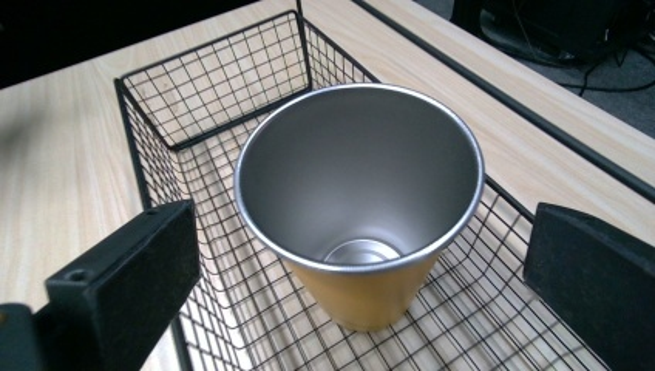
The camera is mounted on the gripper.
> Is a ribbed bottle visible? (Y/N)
N
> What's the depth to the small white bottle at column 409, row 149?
not visible
> Give me the range from the camera to the upright yellow cup at column 359, row 212.
19.9 centimetres
> Find the distance between the spot at pixel column 521, row 218 and the camera.
22.2 centimetres
